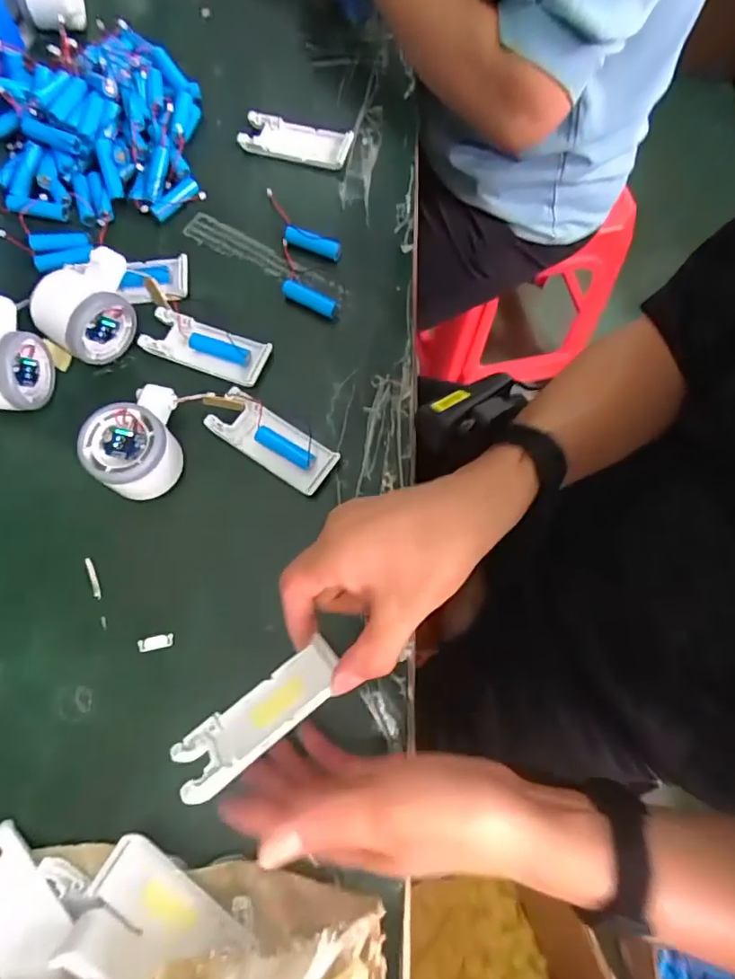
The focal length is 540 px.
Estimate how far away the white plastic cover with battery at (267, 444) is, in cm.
41.3
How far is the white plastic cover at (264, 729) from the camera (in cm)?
30.8
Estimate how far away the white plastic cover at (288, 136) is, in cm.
50.7
